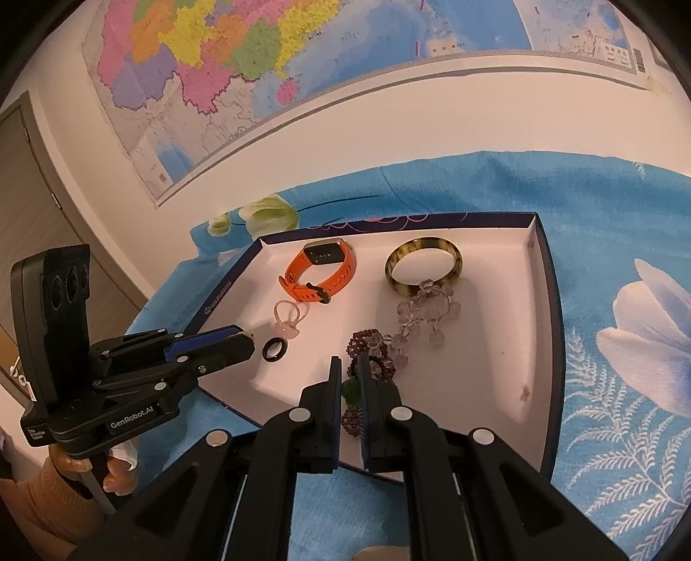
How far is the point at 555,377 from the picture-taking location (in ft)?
0.30

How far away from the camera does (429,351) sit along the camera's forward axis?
0.15 meters

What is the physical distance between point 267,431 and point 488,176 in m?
0.28

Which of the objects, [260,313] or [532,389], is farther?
[260,313]

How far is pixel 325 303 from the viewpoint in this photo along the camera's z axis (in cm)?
21.9

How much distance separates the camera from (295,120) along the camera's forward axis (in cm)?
27.4

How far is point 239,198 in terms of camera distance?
1.350 feet

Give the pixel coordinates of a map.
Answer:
[259, 65]

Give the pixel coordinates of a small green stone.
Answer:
(352,391)

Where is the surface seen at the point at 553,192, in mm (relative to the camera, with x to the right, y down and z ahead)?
(208, -107, 191)

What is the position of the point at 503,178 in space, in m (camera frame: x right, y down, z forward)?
(0.158, -0.122, 0.214)

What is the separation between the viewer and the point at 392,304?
7.56 inches

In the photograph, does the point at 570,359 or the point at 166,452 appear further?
the point at 166,452

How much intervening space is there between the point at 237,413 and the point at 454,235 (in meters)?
0.22

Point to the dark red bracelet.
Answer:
(358, 345)

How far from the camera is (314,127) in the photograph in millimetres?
275

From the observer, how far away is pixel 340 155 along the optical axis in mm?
295

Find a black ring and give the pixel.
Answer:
[274, 350]

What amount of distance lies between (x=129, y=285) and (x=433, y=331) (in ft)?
4.68

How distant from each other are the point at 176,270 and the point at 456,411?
56.1cm
